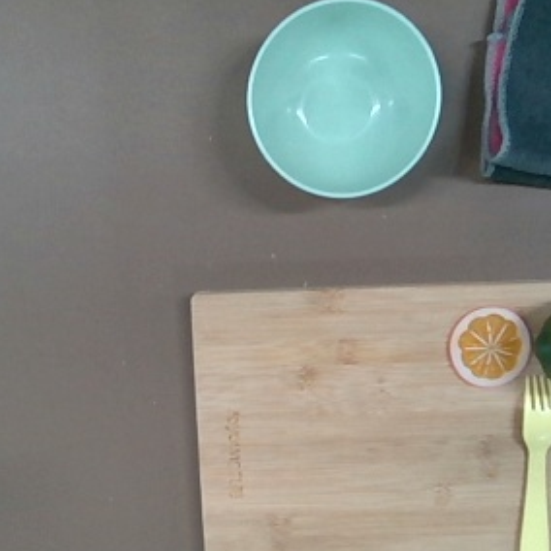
Q: Suppose a robot drags the cutting board near (363, 474) a little to the right. Relative to the image, is that toward the centre or away from the centre?
A: away from the centre
Q: If the cutting board near (363, 474) were knocked straight sideways toward the farther of the photo's left and right edges, which edge would it head for, right or left?
A: left
